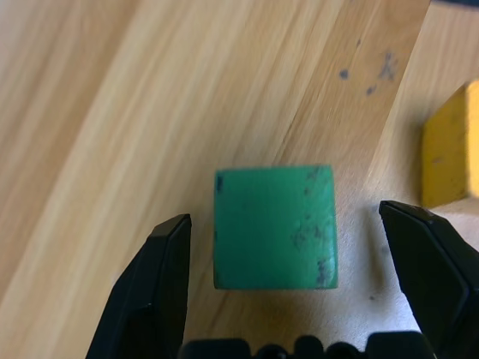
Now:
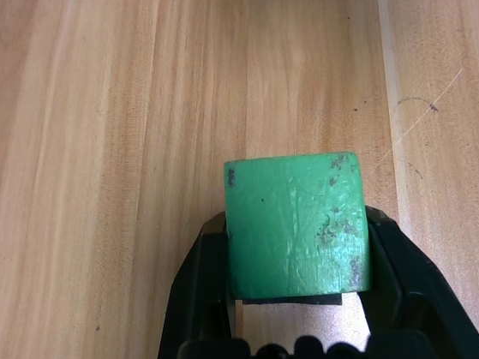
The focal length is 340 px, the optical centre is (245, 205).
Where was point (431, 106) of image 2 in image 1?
out of view
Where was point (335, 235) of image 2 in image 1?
moved
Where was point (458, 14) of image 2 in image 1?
out of view
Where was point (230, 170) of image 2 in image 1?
moved
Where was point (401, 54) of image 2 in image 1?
out of view
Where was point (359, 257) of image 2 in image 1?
moved
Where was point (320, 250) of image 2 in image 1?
moved
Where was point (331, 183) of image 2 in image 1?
moved
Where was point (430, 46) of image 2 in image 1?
out of view
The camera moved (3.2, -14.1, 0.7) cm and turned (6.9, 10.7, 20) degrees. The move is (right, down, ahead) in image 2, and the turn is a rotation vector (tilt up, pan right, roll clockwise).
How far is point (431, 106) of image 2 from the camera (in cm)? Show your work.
Same point in image 1: out of view, so can't triangulate
Depth by eye ≈ 19.0 cm
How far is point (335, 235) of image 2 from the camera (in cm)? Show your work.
Same point in image 1: it moved, so can't triangulate
Depth by eye ≈ 9.7 cm
